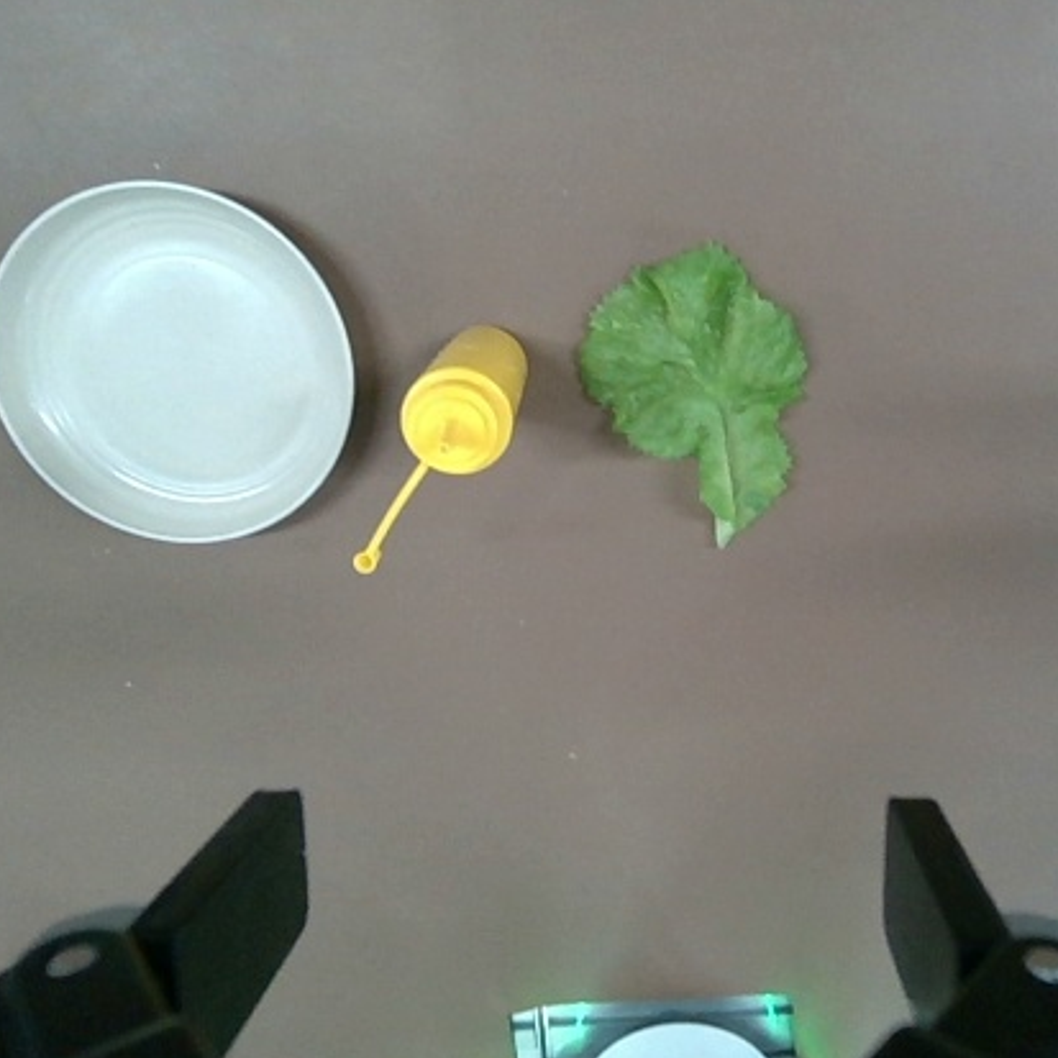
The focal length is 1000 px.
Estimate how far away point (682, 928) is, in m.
0.670
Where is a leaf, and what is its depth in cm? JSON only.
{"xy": [695, 359], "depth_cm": 53.4}
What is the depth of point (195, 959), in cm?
11.6
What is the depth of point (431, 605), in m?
0.601
